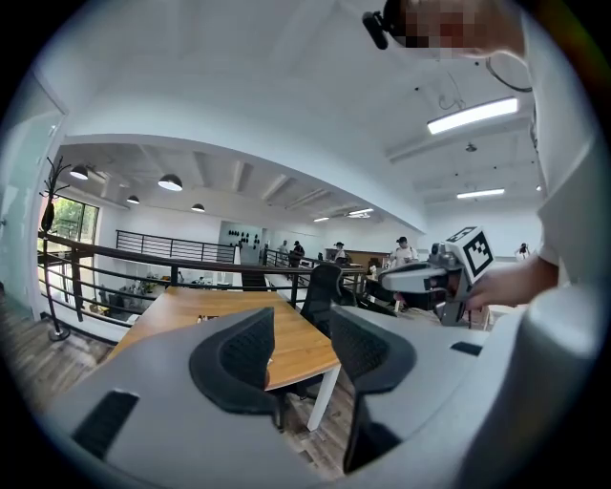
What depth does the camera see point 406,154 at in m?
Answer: 2.54
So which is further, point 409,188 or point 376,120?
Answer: point 409,188
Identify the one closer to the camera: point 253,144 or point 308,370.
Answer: point 308,370
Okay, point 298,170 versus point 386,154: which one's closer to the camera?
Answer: point 298,170
